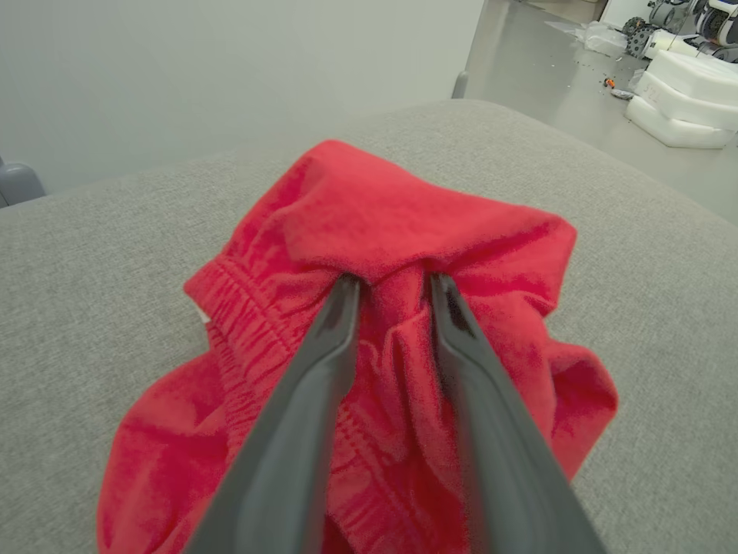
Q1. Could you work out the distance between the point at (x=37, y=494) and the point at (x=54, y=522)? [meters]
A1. I get 0.013 meters.

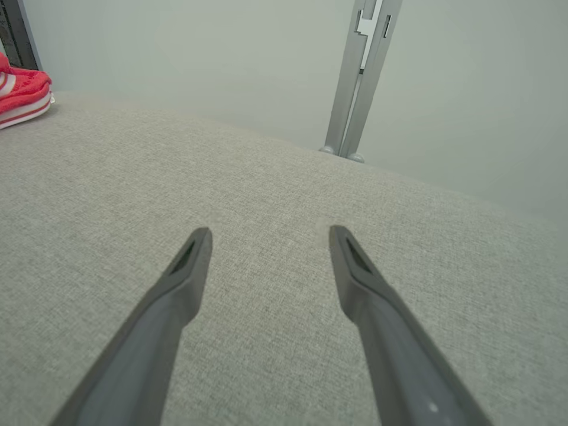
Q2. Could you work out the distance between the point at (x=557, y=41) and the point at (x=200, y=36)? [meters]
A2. I get 0.651 meters.

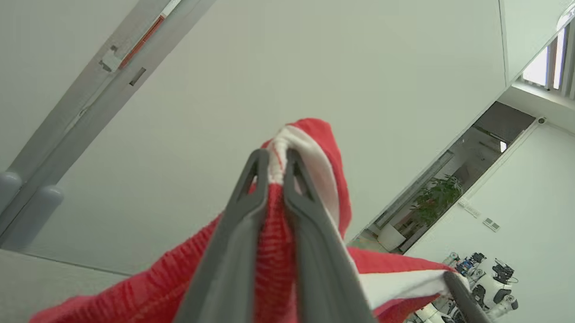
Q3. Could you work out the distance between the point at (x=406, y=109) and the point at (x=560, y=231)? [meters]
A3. I get 3.339 meters.

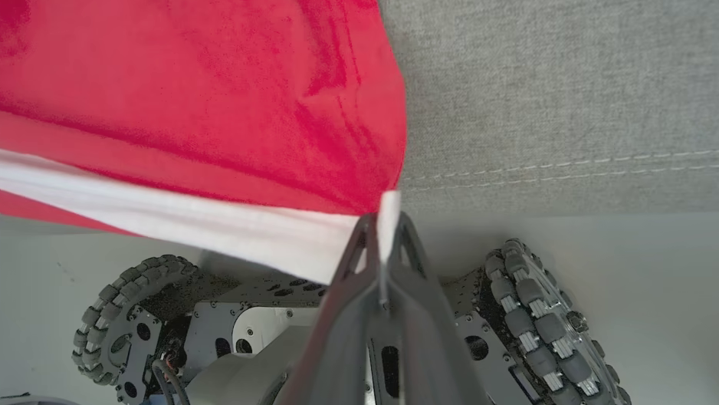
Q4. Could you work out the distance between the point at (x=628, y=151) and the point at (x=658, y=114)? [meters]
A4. I get 0.014 meters.

